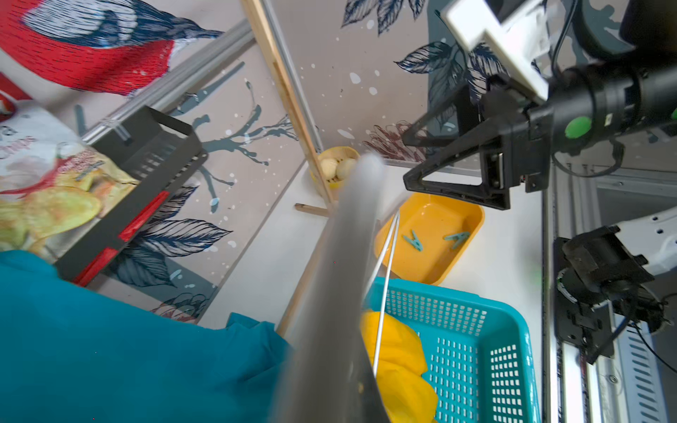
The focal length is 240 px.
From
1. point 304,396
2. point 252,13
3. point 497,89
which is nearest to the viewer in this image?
point 304,396

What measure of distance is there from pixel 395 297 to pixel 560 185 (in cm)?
49.5

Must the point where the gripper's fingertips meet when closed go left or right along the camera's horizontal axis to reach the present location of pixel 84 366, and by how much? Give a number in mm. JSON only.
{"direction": "left", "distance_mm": 250}

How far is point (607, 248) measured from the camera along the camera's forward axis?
1.126ft

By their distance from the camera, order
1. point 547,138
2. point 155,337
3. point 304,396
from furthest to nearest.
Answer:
point 155,337 → point 547,138 → point 304,396

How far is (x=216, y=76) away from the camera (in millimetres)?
603

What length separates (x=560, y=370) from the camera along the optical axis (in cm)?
39.4

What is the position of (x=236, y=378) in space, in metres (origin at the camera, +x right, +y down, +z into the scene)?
(-0.187, 0.298, 0.442)

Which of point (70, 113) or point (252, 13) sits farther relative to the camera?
point (70, 113)

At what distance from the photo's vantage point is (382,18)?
0.540m

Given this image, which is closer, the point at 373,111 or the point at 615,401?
the point at 615,401

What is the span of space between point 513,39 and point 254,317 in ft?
2.099

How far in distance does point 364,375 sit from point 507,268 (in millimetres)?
563

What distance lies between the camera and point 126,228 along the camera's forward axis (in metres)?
0.360

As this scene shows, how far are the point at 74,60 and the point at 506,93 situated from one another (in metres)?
0.615

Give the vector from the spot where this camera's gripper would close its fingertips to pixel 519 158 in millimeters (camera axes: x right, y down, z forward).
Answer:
(123, -81, 66)

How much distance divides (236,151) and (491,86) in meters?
0.657

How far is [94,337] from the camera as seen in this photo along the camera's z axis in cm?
28.3

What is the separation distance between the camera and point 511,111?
163mm

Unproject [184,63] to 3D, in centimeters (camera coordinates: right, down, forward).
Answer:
(-31.2, -27.5, 48.8)

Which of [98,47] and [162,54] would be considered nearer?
[98,47]

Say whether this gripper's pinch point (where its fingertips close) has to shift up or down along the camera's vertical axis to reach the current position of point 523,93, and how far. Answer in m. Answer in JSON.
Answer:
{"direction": "up", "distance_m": 0.127}

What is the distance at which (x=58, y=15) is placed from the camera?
367 mm

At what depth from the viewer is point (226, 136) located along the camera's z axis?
66.4 centimetres

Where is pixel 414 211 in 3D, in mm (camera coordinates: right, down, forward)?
(202, 11, 620)

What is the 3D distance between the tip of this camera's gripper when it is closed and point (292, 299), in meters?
0.520

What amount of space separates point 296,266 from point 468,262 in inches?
16.44
